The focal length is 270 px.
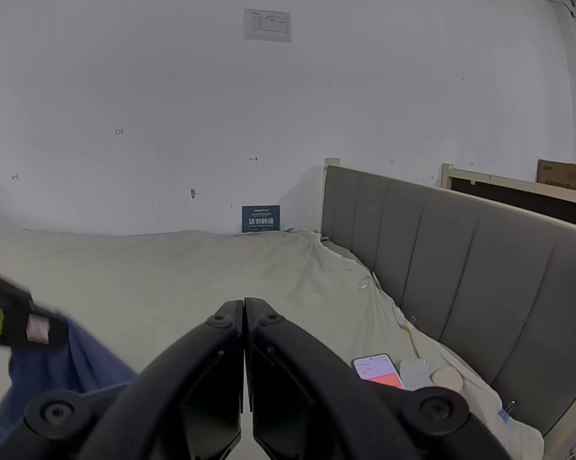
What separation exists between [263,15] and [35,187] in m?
1.400

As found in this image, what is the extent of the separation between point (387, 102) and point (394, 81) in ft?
0.425

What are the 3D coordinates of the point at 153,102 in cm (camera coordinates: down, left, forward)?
(-53.8, 57.2, 95.0)

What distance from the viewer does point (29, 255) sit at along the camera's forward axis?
666 mm

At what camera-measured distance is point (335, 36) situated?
1055mm

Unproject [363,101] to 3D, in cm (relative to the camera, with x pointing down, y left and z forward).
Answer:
(-61.7, -39.2, 119.3)

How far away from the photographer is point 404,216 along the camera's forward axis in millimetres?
634

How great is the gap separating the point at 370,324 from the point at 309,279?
251mm

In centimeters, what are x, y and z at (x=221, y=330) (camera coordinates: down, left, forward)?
(3.4, 2.1, 8.4)

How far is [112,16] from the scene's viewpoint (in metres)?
0.750

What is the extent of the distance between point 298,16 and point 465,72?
1.163m

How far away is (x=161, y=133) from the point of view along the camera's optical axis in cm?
100.5

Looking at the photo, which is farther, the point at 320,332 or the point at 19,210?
the point at 19,210

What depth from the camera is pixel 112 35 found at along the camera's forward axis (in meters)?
0.787

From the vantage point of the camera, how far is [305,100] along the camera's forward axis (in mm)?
1122

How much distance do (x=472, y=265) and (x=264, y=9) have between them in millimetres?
1263

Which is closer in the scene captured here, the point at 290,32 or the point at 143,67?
the point at 143,67

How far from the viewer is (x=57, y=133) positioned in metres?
0.856

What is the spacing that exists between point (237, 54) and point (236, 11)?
0.724 feet

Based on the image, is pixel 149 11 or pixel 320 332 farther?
pixel 149 11

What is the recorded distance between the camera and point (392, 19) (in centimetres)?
108.4
